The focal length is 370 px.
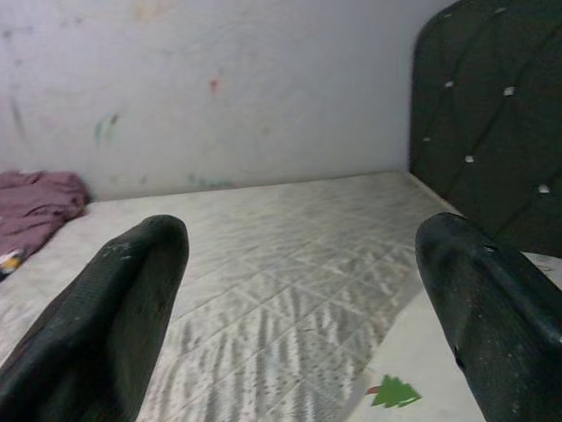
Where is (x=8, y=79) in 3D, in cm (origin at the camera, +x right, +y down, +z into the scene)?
(-88.8, -42.9, 120.1)

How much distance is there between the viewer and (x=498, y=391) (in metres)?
0.068

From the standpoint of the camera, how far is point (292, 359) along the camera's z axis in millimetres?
588

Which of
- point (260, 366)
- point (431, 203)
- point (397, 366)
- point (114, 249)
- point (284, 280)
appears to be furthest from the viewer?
point (431, 203)

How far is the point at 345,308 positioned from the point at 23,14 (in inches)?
50.40

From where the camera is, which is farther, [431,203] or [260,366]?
[431,203]

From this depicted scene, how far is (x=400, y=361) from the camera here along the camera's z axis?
40.1 centimetres

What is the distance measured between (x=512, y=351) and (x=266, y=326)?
0.630 m

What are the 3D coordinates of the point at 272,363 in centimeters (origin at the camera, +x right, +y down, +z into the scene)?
(-1.3, 24.2, 58.2)

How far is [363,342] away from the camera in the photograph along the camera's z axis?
0.604m

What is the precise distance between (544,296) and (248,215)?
41.39 inches

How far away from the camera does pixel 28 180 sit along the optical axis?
127.0 centimetres

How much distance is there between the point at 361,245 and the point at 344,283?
0.523ft

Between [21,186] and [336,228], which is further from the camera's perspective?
[21,186]

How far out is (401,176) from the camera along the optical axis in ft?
4.134

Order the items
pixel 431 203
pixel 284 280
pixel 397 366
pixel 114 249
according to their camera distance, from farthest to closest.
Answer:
pixel 431 203, pixel 284 280, pixel 397 366, pixel 114 249

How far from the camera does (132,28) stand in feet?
3.773

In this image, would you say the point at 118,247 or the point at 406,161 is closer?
the point at 118,247

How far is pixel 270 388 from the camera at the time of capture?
54.1 centimetres

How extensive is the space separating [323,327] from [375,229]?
0.376 m

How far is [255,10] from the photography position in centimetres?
113.4

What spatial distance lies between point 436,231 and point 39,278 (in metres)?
1.026

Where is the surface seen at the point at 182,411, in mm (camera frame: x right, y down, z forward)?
(-139, 283, 517)
